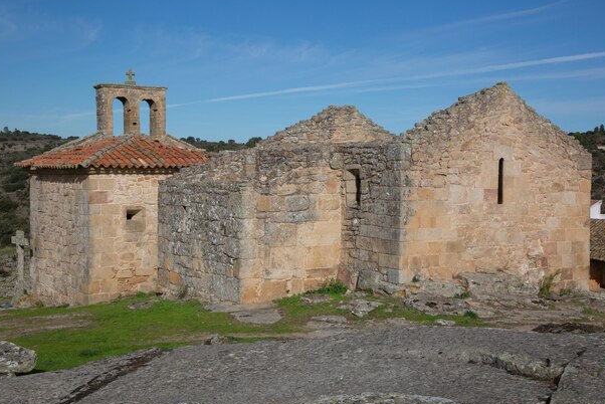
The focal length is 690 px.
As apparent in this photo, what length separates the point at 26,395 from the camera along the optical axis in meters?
6.26

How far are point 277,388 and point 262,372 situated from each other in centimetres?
53

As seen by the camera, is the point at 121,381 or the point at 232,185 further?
the point at 232,185

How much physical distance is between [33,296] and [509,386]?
1386 centimetres

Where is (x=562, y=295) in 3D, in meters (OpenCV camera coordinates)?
(4.55, 1.64, 11.97)

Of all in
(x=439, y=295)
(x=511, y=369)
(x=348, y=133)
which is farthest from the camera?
(x=348, y=133)

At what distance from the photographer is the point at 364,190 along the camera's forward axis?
38.7 feet

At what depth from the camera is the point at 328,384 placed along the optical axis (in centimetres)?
595

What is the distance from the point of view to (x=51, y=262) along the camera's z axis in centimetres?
1572

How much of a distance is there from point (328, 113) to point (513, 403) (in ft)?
32.4

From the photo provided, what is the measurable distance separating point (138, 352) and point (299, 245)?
4.75m

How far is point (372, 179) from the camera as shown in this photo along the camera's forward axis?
38.1 ft

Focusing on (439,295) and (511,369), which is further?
(439,295)

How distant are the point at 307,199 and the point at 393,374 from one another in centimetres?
622

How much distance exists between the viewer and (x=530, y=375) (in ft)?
18.9

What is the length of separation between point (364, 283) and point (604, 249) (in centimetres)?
1397

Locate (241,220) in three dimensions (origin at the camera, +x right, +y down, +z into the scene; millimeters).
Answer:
(-1012, 310, 11421)

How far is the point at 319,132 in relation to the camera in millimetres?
14270

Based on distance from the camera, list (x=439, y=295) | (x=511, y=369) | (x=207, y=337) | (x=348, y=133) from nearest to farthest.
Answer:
1. (x=511, y=369)
2. (x=207, y=337)
3. (x=439, y=295)
4. (x=348, y=133)

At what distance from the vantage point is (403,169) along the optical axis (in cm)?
1100

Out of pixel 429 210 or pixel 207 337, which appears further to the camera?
pixel 429 210

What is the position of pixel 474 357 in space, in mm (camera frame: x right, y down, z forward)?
(1580, 1424, 6278)

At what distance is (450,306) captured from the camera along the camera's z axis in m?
10.2
